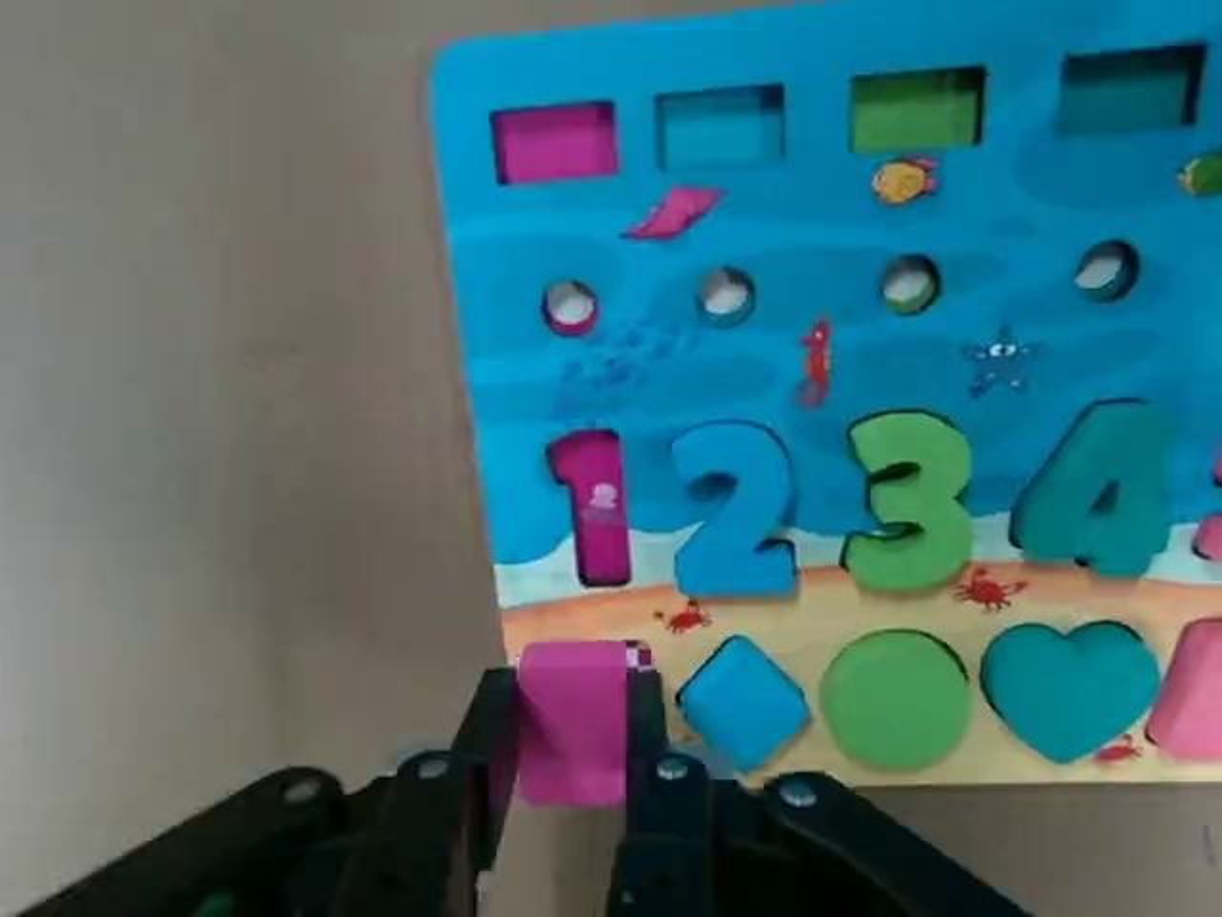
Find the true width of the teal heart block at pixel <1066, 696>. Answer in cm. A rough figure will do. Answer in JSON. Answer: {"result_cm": 3}
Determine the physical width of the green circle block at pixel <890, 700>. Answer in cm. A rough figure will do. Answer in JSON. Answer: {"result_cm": 3}
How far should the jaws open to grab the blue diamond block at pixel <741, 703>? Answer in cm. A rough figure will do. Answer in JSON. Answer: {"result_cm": 3}
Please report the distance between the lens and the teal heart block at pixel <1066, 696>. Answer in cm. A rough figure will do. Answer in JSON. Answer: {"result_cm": 16}
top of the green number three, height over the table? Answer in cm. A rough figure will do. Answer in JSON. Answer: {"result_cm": 2}
